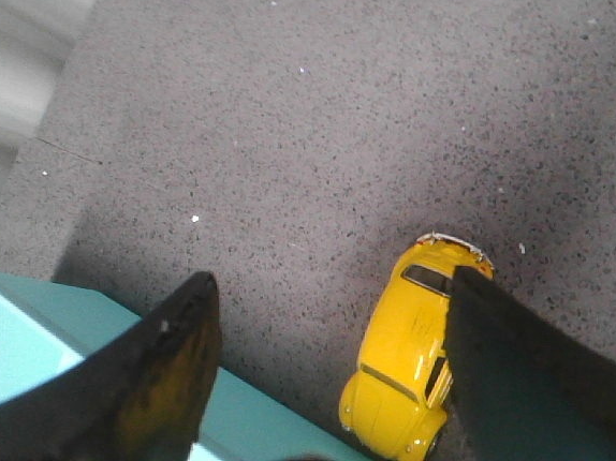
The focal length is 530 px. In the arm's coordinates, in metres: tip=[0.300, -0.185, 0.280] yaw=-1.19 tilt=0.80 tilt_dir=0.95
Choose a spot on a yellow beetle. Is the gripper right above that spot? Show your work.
Yellow beetle: pixel (395, 393)
Where the gripper would land: (482, 342)
Error right in the image ~ -0.031 m
Error up in the image ~ -0.022 m
Image right, in the arm's axes = (cos(yaw), sin(yaw)) = (cos(-1.19), sin(-1.19)) = (0.372, -0.928)
Image up, in the arm's axes = (-sin(yaw), cos(yaw)) = (0.928, 0.372)
Move = error right * image right + error up * image up = -0.031 * (0.372, -0.928) + (-0.022) * (0.928, 0.372) = (-0.032, 0.021) m
Goal = tip + move = (0.300, -0.185) + (-0.032, 0.021) = (0.268, -0.164) m
Length of the move = sqrt((-0.032)**2 + 0.021**2) = 0.038 m
Lined up (within 0.02 m)? 0.038 >= 0.02, so no
